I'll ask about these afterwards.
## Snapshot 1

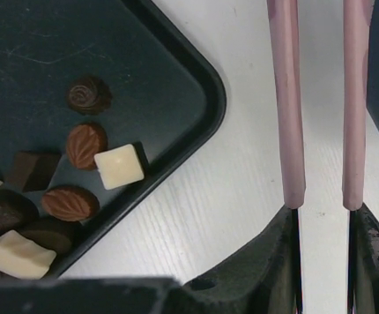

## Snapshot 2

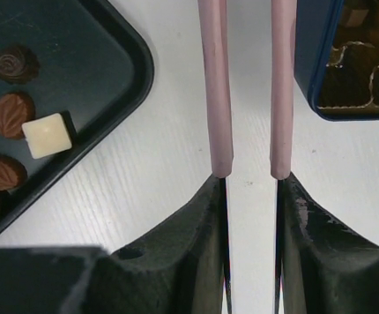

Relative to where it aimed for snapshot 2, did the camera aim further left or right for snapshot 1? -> Left
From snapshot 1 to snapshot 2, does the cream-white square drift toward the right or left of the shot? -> Left
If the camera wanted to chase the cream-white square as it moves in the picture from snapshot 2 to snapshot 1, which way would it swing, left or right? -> Right
